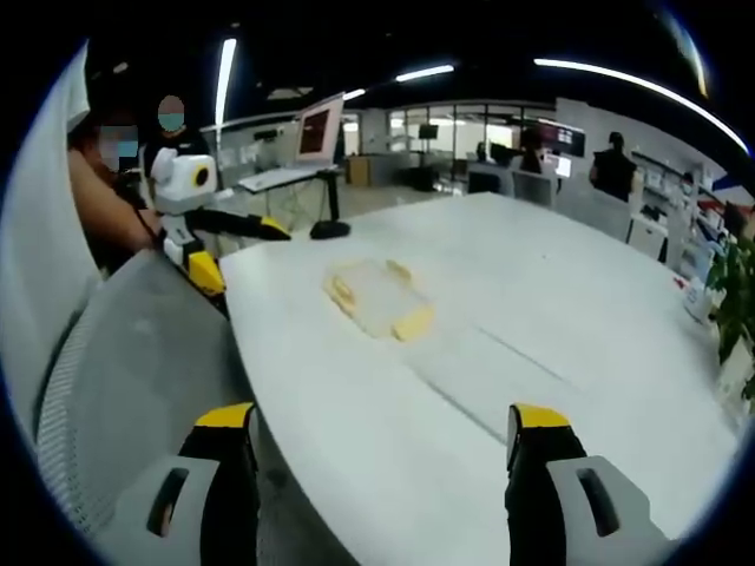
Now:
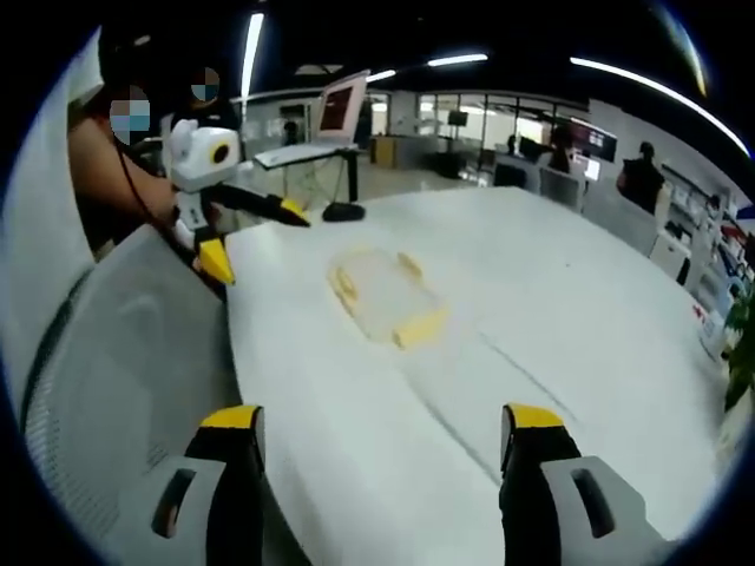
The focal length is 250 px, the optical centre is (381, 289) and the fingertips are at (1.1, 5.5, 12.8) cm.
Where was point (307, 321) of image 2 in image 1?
[309, 326]
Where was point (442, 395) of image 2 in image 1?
[446, 379]
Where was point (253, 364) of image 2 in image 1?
[262, 369]
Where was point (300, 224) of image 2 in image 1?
[282, 239]
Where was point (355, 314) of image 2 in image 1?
[354, 316]
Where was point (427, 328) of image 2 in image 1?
[422, 323]
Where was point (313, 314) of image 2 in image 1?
[311, 319]
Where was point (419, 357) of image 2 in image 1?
[419, 348]
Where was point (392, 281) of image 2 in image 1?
[384, 285]
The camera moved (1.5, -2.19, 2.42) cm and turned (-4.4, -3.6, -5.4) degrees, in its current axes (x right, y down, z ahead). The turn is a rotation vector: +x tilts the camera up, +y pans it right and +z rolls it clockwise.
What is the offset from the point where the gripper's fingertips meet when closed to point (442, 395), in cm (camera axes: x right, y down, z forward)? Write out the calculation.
Same point in image 1: (446, 379)
Lens distortion: too large to triangulate
Depth by eye ≈ 21.6 cm
Right of the camera ≈ 5.8 cm
Down from the camera ≈ 10.0 cm
Offset = (right, down, depth) - fingertips = (5.8, 10.0, 21.6) - (1.1, 5.5, 12.8) = (4.7, 4.5, 8.8) cm
Between the fingers? no
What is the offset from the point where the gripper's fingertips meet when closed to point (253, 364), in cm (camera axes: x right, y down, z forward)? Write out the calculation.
Same point in image 1: (262, 369)
Lens distortion: too large to triangulate
Depth by eye ≈ 23.6 cm
Right of the camera ≈ -13.9 cm
Down from the camera ≈ 8.1 cm
Offset = (right, down, depth) - fingertips = (-13.9, 8.1, 23.6) - (1.1, 5.5, 12.8) = (-15.0, 2.6, 10.8) cm
Between the fingers? no
